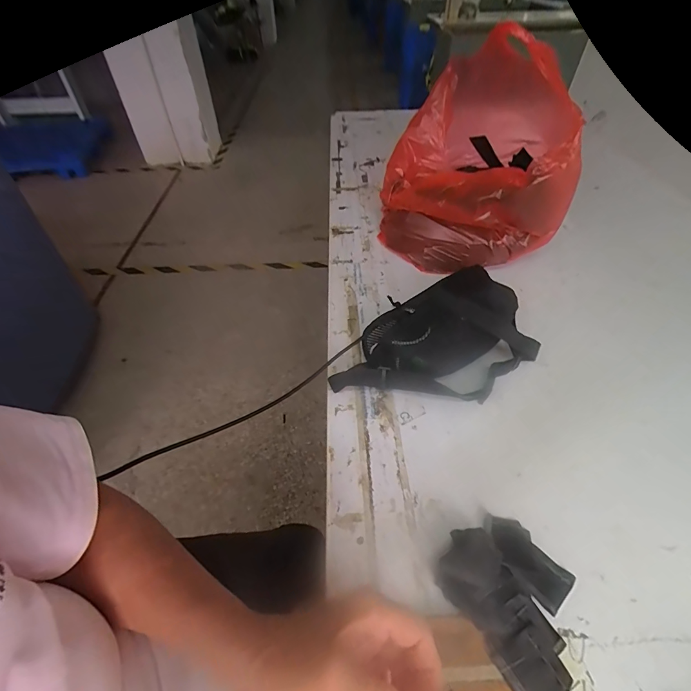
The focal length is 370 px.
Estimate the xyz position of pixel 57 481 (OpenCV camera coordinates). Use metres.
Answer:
(-0.189, 0.089, 0.244)

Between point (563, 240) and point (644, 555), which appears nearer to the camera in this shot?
point (644, 555)

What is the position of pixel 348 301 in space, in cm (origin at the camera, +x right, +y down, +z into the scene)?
(0.5, -8.0, 67.3)

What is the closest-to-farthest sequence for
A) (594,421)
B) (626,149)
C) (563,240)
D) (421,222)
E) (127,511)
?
(127,511) → (594,421) → (421,222) → (563,240) → (626,149)

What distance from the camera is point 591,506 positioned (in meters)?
0.420

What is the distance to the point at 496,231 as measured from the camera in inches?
25.97

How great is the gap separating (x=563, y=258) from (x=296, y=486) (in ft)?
3.318

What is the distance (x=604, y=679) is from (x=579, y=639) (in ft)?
0.096

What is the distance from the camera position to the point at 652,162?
3.803 feet

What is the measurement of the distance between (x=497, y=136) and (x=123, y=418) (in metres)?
1.675

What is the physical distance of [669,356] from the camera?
1.865 ft

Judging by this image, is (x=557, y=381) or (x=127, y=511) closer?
(x=127, y=511)

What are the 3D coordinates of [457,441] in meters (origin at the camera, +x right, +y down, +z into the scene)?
(0.144, 0.123, 0.475)

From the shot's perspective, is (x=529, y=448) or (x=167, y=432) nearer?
(x=529, y=448)

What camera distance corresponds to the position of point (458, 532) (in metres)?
0.400

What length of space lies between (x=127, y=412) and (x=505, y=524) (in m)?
1.645

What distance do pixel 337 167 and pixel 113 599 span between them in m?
1.108

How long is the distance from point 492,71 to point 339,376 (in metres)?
0.648

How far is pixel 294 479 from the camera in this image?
1.256m

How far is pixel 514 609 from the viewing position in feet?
1.103

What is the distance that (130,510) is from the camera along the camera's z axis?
291 millimetres

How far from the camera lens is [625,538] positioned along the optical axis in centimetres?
39.7

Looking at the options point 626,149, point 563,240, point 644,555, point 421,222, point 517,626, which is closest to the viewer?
point 517,626
